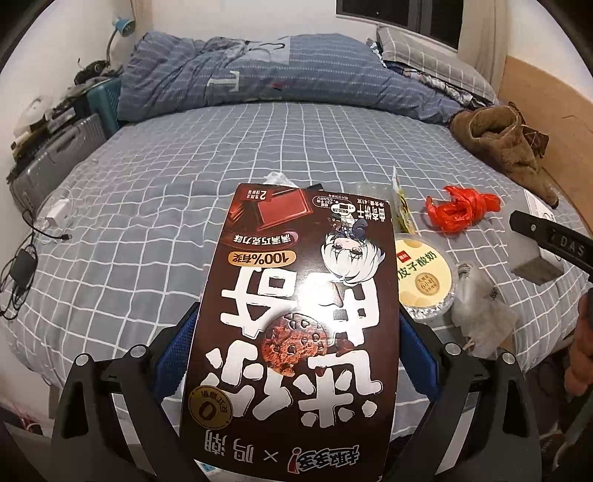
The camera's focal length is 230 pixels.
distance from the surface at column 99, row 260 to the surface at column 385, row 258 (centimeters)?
31.8
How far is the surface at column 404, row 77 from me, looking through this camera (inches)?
26.7
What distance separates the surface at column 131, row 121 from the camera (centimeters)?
66.3
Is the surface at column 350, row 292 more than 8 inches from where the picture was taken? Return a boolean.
false
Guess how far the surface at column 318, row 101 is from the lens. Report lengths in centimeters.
74.7
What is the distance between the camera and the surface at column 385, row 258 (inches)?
4.1
